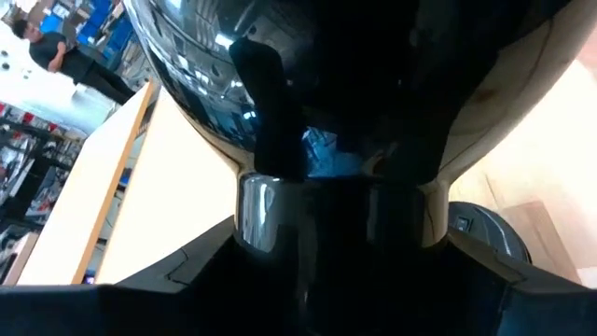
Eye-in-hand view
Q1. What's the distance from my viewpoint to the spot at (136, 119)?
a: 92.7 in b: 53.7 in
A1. b: 53.7 in

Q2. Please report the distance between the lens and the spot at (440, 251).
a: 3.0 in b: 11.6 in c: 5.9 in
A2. a: 3.0 in

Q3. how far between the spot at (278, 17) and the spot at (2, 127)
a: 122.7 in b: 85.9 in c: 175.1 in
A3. a: 122.7 in

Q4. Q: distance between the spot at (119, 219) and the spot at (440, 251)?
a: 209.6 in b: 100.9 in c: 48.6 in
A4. c: 48.6 in

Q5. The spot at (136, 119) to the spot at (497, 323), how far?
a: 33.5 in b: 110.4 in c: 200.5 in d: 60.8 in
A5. d: 60.8 in

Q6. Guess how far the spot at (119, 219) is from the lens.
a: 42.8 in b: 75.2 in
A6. a: 42.8 in

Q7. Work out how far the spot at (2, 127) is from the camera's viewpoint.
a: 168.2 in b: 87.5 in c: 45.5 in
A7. b: 87.5 in

